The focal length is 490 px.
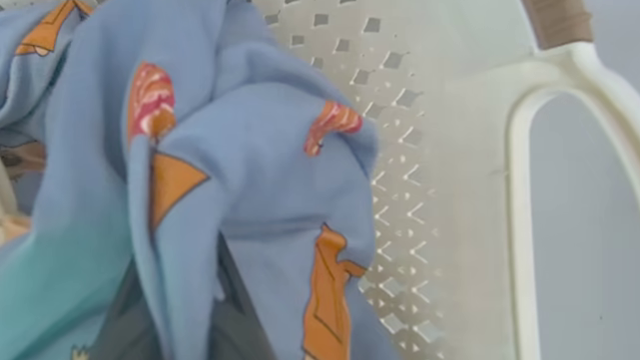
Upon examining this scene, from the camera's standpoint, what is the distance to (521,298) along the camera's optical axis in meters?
0.142

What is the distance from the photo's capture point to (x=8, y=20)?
14.1 centimetres

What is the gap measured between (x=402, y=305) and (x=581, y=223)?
21.7cm

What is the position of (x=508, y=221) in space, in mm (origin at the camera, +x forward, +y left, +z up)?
(143, -47, -11)

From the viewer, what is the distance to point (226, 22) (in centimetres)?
10.4

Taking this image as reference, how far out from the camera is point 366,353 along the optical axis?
0.143m

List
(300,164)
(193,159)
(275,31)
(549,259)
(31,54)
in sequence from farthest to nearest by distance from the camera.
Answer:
(549,259) → (275,31) → (31,54) → (300,164) → (193,159)

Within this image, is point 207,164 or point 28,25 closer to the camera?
point 207,164

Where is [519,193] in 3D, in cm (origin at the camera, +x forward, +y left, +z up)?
(14.2, -4.9, -0.3)

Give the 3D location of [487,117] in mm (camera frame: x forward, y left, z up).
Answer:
(145, -43, 17)

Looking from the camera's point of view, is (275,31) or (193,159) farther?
(275,31)

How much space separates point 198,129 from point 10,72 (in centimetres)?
9.2

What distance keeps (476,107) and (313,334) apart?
78mm

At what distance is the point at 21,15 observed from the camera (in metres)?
0.141

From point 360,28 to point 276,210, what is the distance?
0.081m

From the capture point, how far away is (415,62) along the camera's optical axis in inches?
6.03

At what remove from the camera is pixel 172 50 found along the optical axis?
0.090 meters

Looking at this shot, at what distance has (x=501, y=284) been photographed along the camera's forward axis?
0.146 metres

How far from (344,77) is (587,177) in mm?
233

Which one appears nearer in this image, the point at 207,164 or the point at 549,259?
the point at 207,164

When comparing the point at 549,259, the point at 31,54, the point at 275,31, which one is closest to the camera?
the point at 31,54

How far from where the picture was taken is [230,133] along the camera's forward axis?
0.087 meters

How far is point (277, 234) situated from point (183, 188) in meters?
0.029
